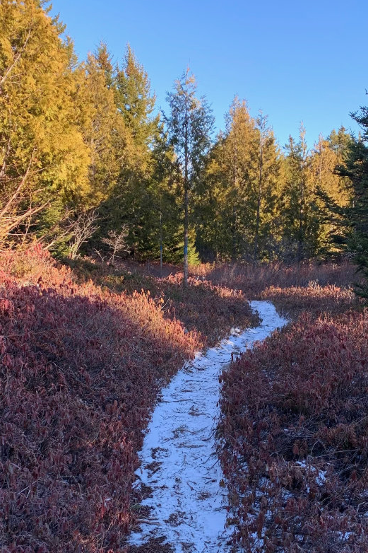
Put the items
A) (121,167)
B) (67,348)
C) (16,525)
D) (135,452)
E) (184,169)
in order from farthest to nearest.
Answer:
1. (121,167)
2. (184,169)
3. (67,348)
4. (135,452)
5. (16,525)

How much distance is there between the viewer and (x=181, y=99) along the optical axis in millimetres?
18105

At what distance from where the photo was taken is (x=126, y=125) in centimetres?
3057

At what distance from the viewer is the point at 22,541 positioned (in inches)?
112

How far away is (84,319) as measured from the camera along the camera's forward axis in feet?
24.3

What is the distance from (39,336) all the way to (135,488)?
2921 millimetres

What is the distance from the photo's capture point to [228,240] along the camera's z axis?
1171 inches

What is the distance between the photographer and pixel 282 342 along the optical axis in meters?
7.52

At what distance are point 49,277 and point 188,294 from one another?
5694mm

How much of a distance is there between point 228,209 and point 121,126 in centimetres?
915

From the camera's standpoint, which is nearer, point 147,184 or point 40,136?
point 40,136

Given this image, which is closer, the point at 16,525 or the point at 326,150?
the point at 16,525

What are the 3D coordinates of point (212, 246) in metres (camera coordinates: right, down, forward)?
(2.30, -2.37, 31.96)

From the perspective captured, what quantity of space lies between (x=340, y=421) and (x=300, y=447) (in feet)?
1.96

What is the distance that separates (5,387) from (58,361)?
4.27 ft

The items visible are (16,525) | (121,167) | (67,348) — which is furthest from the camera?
(121,167)

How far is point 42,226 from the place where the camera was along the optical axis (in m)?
15.5

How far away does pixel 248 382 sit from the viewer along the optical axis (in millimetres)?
6209

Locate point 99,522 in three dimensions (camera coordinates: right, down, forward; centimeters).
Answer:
(-72, 211, 330)

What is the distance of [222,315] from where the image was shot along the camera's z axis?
12530 millimetres

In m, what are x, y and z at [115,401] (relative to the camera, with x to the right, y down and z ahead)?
(-0.97, 1.78, 5.56)

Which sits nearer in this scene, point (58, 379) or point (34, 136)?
point (58, 379)

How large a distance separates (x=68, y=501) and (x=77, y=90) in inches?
618
